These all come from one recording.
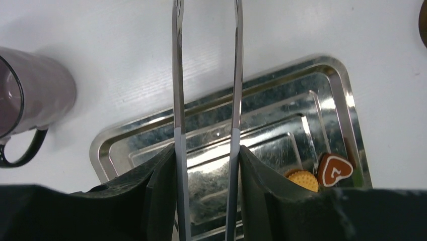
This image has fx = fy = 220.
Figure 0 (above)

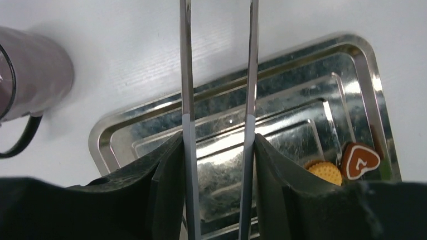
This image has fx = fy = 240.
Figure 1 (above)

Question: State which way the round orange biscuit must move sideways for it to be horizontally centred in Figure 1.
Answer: Left.

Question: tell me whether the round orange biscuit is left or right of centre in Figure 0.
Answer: Right.

